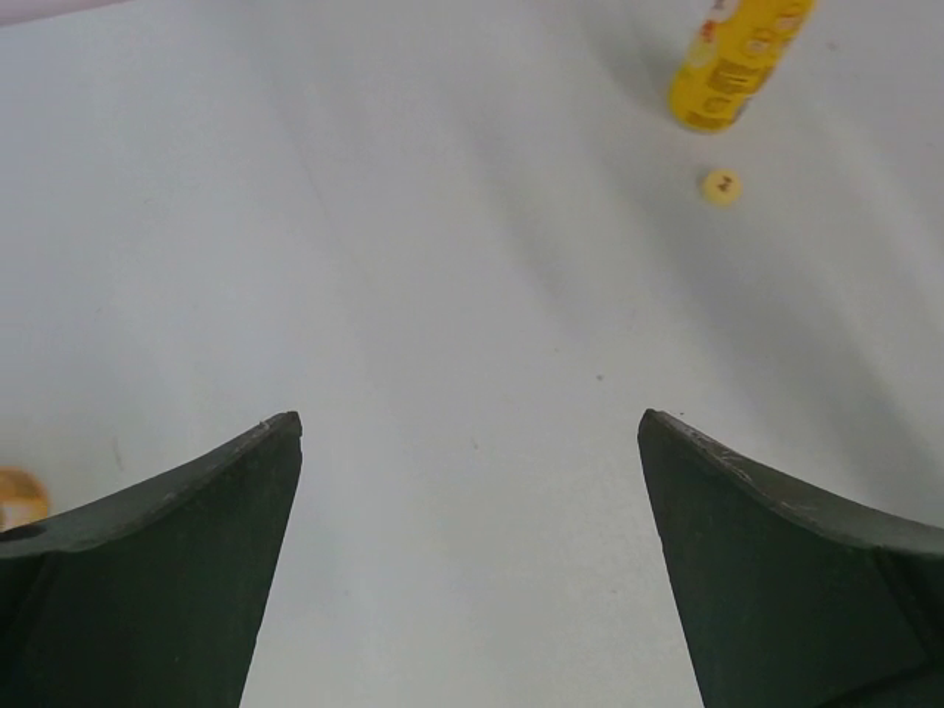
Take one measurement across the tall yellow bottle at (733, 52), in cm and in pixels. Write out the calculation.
True span ~ 6.3 cm
Opposite edges: (700, 31), (769, 75)
Span in pixels = sqrt((769 - 700)**2 + (75 - 31)**2) = 82 px
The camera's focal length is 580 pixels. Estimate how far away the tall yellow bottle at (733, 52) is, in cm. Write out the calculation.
Depth = focal length * true span / span in pixels = 580 * 6.3 / 82 = 44.6 cm
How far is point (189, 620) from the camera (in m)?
0.096
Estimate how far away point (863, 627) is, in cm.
6.2
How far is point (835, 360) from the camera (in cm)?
44.4
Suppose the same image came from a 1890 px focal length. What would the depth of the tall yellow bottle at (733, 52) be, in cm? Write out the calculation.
Depth = focal length * true span / span in pixels = 1890 * 6.3 / 82 = 145.2 cm
